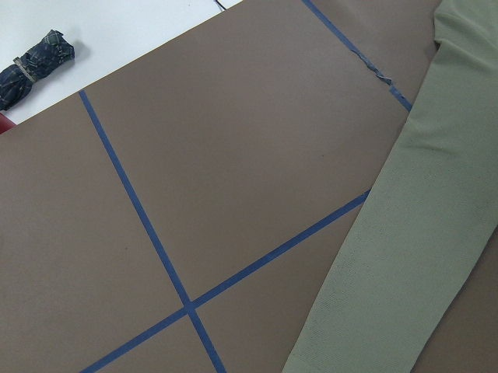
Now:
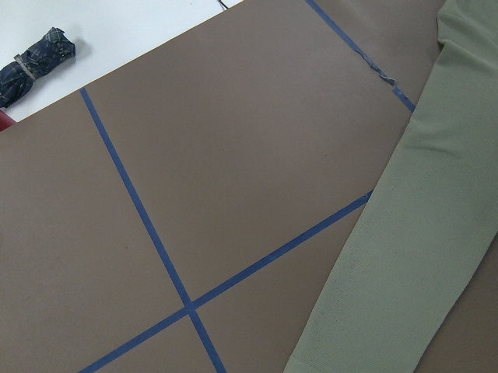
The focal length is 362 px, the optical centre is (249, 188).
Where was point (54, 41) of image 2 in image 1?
[53, 44]
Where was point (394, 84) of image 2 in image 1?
[391, 83]
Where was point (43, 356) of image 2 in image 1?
[44, 356]
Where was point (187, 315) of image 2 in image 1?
[187, 315]
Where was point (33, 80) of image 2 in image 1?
[33, 82]
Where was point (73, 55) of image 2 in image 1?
[72, 57]
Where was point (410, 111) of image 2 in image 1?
[407, 110]
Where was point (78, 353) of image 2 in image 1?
[78, 353]
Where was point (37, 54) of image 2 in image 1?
[36, 56]
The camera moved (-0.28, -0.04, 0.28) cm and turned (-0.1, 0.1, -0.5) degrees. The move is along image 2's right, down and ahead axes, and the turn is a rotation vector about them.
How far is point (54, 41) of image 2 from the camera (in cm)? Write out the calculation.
Same point in image 1: (53, 44)
Lens distortion: small
With the camera's turn undone = (53, 44) rotated by (0.1, -0.1, 0.5) degrees = (53, 41)
Parallax in x = 53 − 54 = -1 px, too small to triangulate
Depth ≈ 73.3 cm
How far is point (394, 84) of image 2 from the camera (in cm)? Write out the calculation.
Same point in image 1: (391, 83)
Lens distortion: small
With the camera's turn undone = (391, 83) rotated by (0.1, -0.1, 0.5) degrees = (391, 84)
Parallax in x = 391 − 394 = -3 px, too small to triangulate
Depth ≈ 53.0 cm
